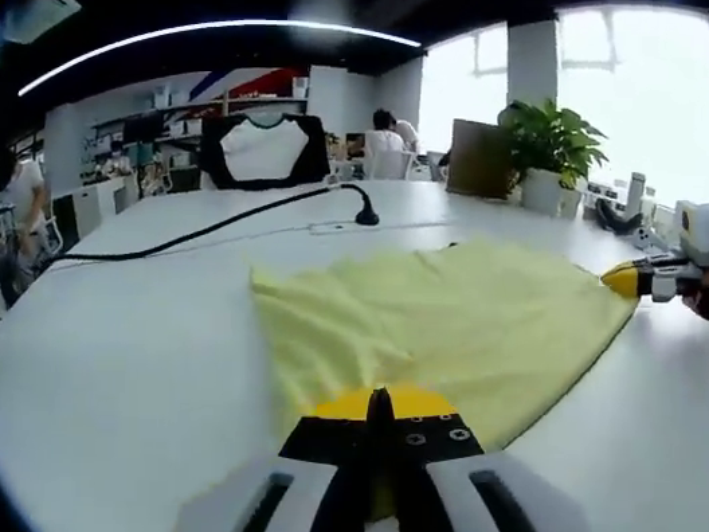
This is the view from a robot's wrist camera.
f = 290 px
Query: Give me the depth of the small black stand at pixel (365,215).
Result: 42.3 centimeters
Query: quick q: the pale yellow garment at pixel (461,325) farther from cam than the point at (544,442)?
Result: yep
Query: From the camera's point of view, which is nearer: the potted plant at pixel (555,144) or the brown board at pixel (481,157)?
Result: the potted plant
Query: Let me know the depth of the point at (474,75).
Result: 265.7 centimeters
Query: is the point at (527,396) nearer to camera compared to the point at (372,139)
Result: yep
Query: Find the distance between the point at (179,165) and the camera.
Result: 399.0 centimeters
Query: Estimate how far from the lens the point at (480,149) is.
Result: 79.8 centimeters
